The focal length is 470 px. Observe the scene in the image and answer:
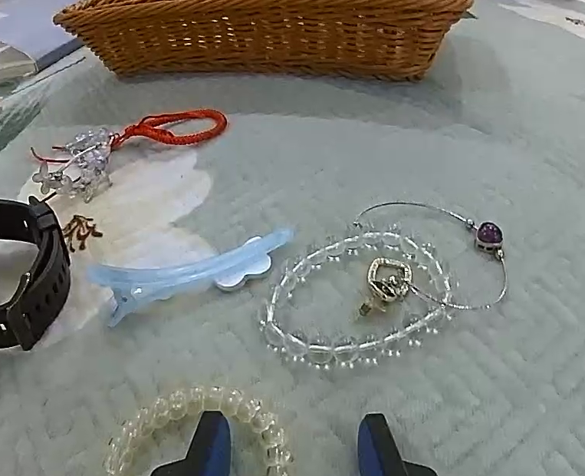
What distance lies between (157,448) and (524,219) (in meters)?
0.164

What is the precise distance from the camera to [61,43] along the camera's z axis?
41.9 centimetres

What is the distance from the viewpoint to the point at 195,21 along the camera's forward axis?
0.275 m

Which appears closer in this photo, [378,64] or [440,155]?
[440,155]

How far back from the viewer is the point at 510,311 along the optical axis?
5.73 inches

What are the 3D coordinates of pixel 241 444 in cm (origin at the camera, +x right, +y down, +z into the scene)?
(-1.4, 5.5, 11.8)

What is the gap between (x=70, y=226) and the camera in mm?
198

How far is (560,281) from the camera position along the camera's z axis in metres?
0.154

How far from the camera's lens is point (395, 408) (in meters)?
0.123

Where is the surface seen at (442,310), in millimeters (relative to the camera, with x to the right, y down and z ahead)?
(49, 23, 148)

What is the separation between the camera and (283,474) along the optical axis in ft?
0.362

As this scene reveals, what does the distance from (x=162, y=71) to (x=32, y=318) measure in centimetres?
23.4

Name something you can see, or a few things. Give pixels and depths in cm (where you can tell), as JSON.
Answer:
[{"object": "bedspread", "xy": [566, 410], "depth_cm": 11.6}, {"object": "yellowish bracelet", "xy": [276, 467]}, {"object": "wicker basket", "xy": [267, 18], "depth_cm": 26.3}]

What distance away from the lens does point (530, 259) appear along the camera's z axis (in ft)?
0.535

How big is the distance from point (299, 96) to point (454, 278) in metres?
0.162

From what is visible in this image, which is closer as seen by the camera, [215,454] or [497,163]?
[215,454]

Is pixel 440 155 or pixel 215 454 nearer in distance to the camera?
pixel 215 454

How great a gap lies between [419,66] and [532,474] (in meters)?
0.248
